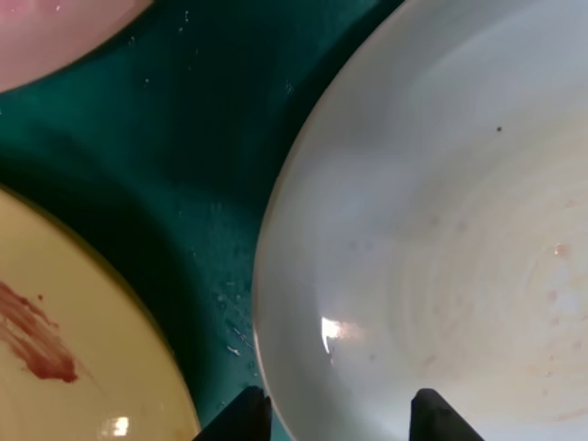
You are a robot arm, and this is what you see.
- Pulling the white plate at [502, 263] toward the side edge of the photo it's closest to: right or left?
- Right.
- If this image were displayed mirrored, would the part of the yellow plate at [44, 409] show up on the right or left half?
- Right.
